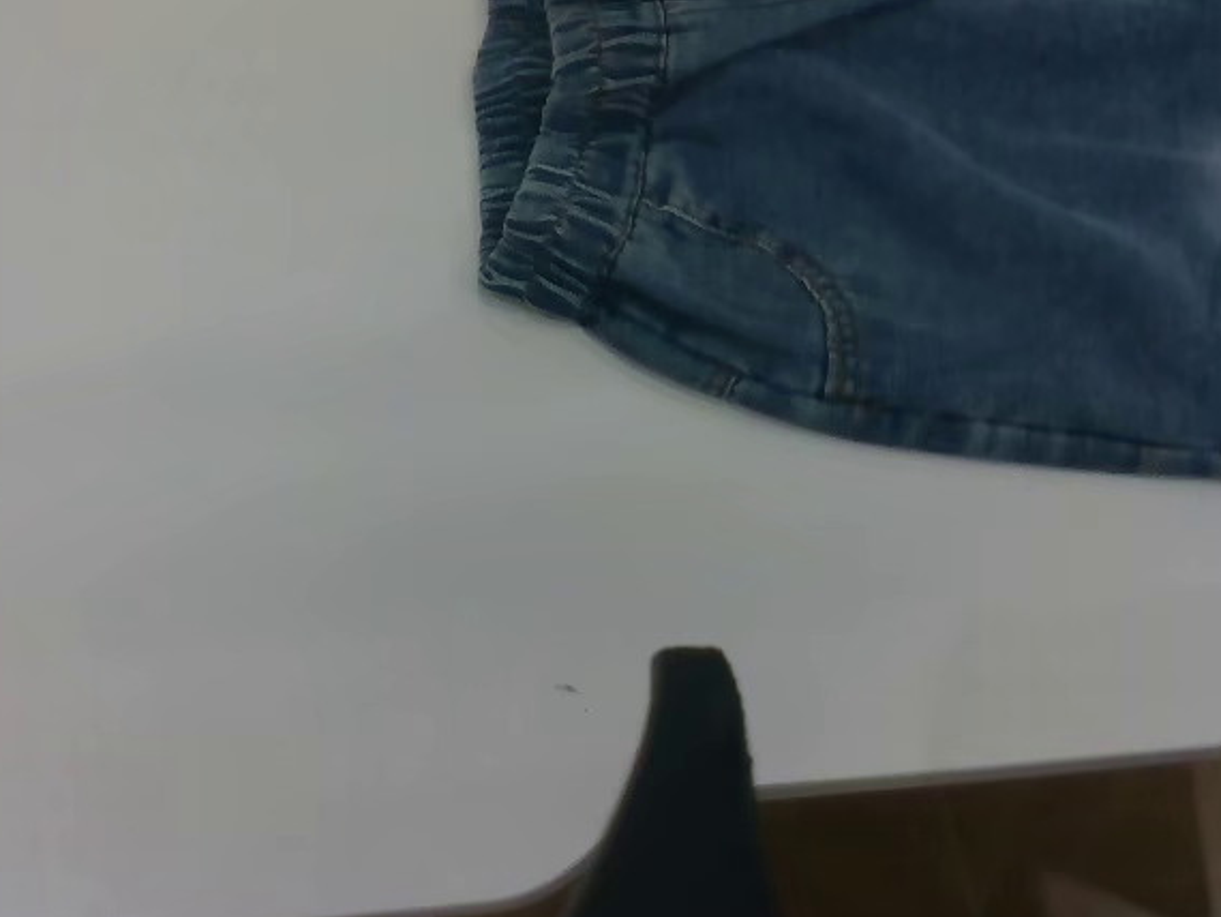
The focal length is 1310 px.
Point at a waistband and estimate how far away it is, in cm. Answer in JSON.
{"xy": [573, 56], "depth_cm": 49.5}
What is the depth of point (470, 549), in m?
0.44
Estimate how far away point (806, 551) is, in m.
0.43
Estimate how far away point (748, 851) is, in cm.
9.0
